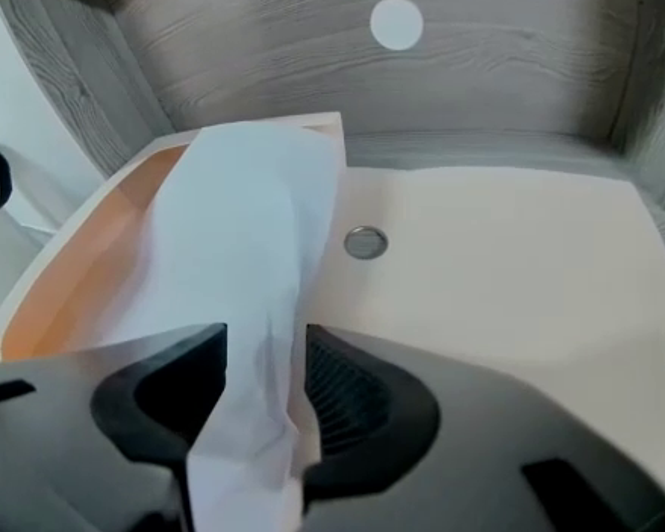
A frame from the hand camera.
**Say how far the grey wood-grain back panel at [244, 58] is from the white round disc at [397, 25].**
6.2 in

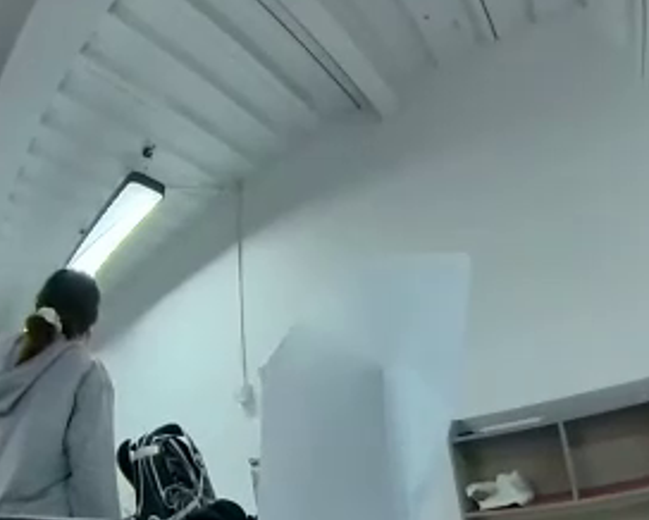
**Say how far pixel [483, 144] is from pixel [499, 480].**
46.3 in

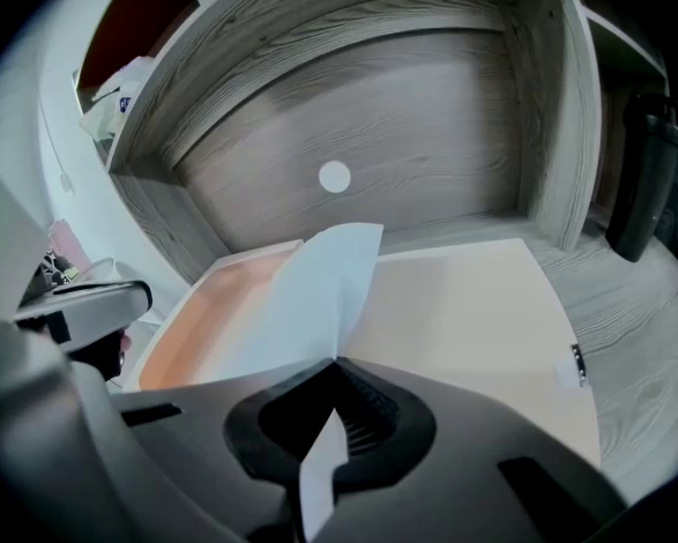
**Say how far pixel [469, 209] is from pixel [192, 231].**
20.8 in

